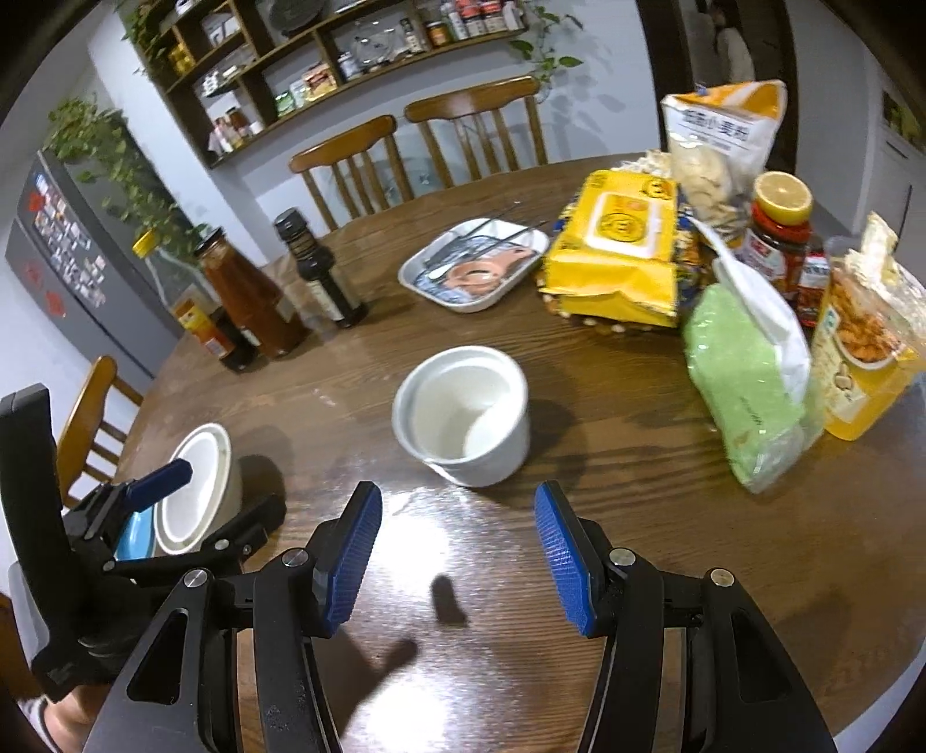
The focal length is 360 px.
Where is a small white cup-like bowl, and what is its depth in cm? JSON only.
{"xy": [461, 406], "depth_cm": 26.7}
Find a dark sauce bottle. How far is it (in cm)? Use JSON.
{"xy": [316, 265], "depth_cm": 34.2}
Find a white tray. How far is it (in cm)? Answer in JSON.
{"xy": [496, 228], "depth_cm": 41.7}
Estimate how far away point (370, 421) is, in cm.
31.6
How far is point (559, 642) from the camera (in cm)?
17.2
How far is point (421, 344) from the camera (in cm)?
35.4
